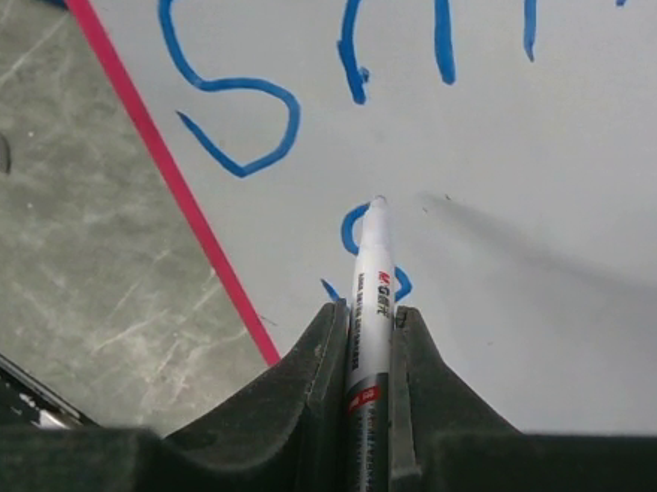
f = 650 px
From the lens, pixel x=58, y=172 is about 401 mm away.
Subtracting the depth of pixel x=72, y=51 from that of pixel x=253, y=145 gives -207 mm.
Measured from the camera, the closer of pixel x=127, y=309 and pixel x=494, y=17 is pixel x=494, y=17.
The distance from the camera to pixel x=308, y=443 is 72 mm.
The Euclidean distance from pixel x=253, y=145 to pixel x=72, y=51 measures 260 mm.
